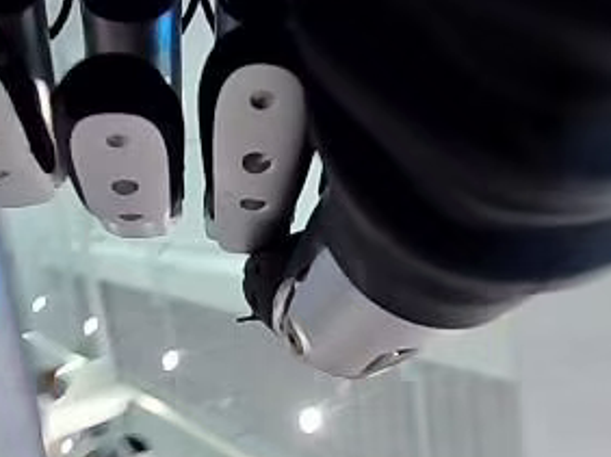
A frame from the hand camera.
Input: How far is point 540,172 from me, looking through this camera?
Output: around 7 centimeters
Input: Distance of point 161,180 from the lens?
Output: around 11 centimeters
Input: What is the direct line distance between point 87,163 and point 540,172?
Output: around 7 centimeters
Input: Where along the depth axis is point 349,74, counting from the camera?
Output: around 7 centimeters
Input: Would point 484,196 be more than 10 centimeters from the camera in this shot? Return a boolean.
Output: false
